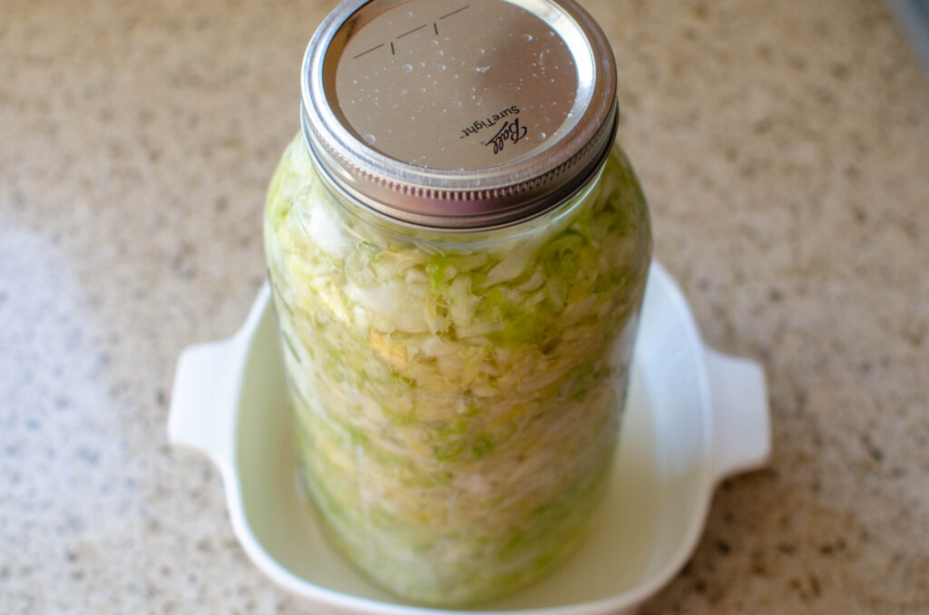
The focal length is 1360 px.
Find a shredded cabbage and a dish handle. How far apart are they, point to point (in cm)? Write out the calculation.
Shredded cabbage: pixel (454, 375), depth: about 40.1 cm
Dish handle: pixel (207, 397), depth: about 51.4 cm
Difference in the image plane: about 9.6 cm
Depth difference = 51.4 - 40.1 = 11.3 cm
Total distance = sqrt(difference in the image plane^2 + depth difference^2) = sqrt(9.6^2 + 11.3^2) = 14.8 cm
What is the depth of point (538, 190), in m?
0.371
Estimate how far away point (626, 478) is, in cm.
54.4
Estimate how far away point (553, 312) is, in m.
0.397
